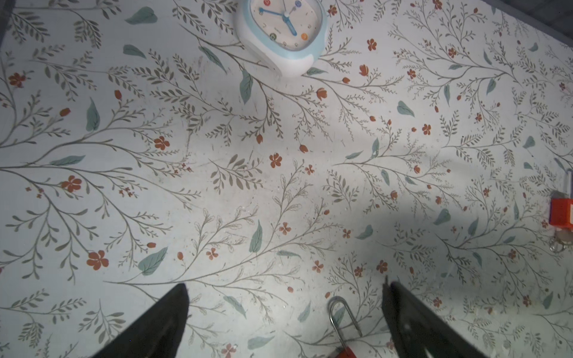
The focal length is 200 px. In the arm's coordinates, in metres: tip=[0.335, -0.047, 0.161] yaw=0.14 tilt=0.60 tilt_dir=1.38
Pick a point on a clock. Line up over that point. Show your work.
Clock: at (281, 27)
Going straight down, the gripper lands at: (257, 238)
Gap right in the picture ≈ 0.022 m
Gap up in the picture ≈ 0.223 m
Picture right, in the arm's axes = (cos(yaw), sin(yaw)) = (cos(0.14), sin(0.14)) = (0.990, 0.140)
Picture up, in the arm's axes = (-sin(yaw), cos(yaw)) = (-0.140, 0.990)
Move = gap right * picture right + gap up * picture up = 0.022 * (0.990, 0.140) + 0.223 * (-0.140, 0.990) = (-0.009, 0.224) m
Target = tip + move = (0.335, -0.047) + (-0.009, 0.224) = (0.326, 0.177) m
Length of the move = sqrt((-0.009)^2 + 0.224^2) = 0.224 m
Lined up before moving (within 0.02 m)? 0.224 >= 0.02, so no
